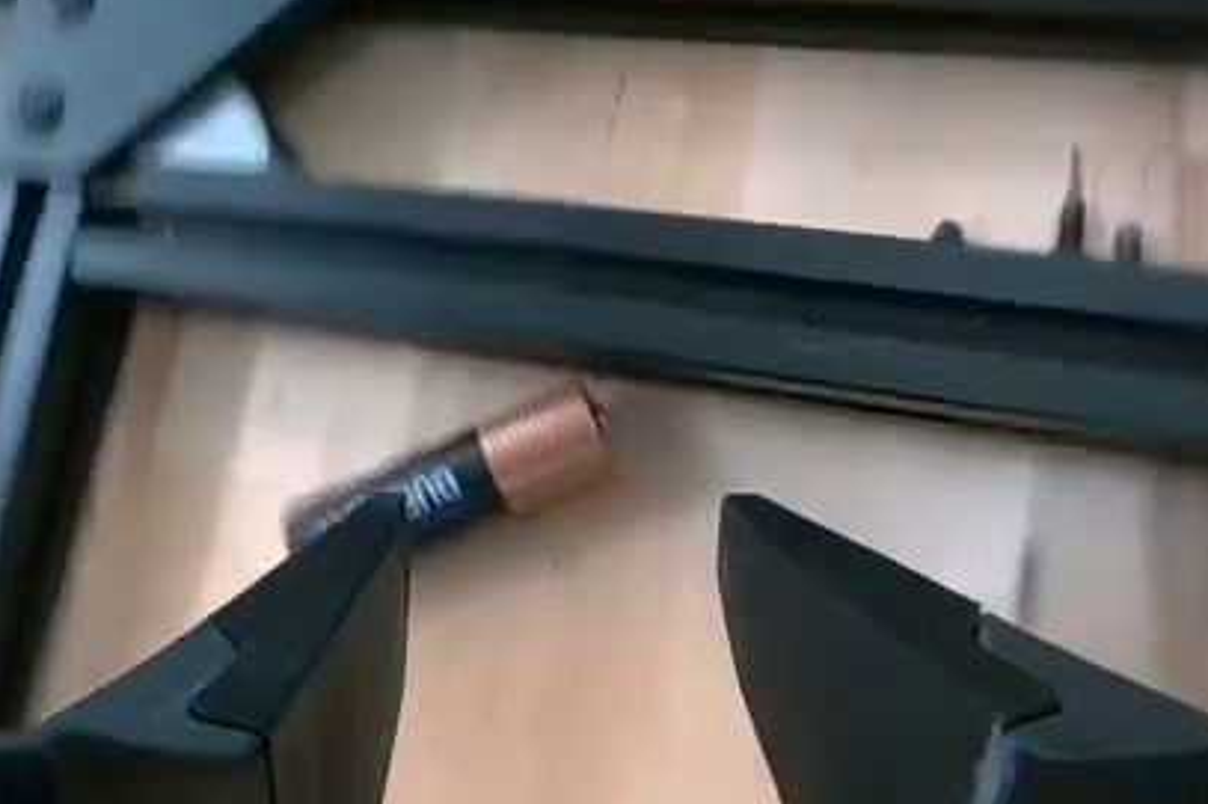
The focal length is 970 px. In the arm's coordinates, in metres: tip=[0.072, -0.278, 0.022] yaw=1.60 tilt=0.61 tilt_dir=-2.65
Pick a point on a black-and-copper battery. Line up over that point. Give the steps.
Black-and-copper battery: pixel (532, 455)
Going straight down, the gripper lands at: (631, 532)
Error right in the picture: about -0.012 m
Error up in the picture: about 0.010 m
Picture right, in the arm's axes = (cos(yaw), sin(yaw)) = (cos(1.60), sin(1.60)) = (-0.029, 1.000)
Picture up, in the arm's axes = (-sin(yaw), cos(yaw)) = (-1.000, -0.029)
Move = error right * picture right + error up * picture up = -0.012 * (-0.029, 1.000) + 0.010 * (-1.000, -0.029) = (-0.010, -0.012) m
Goal = tip + move = (0.072, -0.278) + (-0.010, -0.012) = (0.062, -0.290) m
Length of the move = sqrt((-0.010)^2 + (-0.012)^2) = 0.016 m
Lined up already (within 0.02 m)? 0.016 < 0.02, so yes
